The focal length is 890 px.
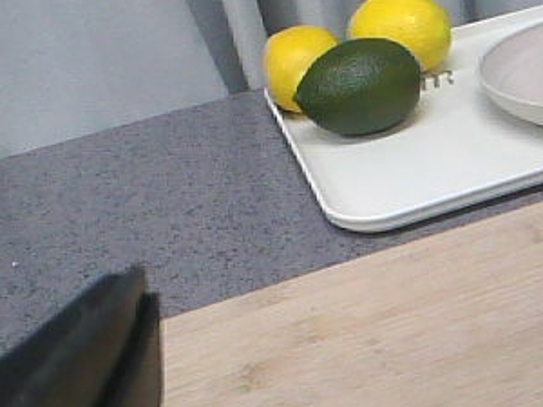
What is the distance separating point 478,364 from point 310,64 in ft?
0.989

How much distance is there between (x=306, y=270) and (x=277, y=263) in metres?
0.020

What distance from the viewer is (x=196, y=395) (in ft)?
1.271

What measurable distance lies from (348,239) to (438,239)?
63 millimetres

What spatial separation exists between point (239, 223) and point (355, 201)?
0.070 meters

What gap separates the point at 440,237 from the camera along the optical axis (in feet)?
1.474

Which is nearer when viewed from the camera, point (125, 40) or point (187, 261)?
point (187, 261)

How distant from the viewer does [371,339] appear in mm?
393

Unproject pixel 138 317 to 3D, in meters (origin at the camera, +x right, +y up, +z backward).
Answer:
(-0.017, -0.014, -0.117)

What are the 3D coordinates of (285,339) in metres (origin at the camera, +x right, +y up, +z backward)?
(0.006, -0.060, -0.406)

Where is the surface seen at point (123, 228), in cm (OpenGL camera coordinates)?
(-8.9, -1.5, -56.2)

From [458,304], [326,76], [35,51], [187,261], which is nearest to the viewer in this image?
[458,304]

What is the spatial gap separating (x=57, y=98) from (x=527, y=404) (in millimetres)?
466

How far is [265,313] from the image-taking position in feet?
1.395

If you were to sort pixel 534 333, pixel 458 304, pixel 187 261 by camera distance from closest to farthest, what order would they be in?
pixel 534 333
pixel 458 304
pixel 187 261

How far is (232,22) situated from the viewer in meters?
0.690

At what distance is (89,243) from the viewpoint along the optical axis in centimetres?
55.6

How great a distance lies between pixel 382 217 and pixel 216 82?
274 millimetres

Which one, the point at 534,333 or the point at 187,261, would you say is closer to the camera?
the point at 534,333

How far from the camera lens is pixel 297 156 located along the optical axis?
0.563 m

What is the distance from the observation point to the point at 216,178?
1.947 feet

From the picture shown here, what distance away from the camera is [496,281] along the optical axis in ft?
1.340

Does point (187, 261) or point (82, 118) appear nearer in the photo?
point (187, 261)
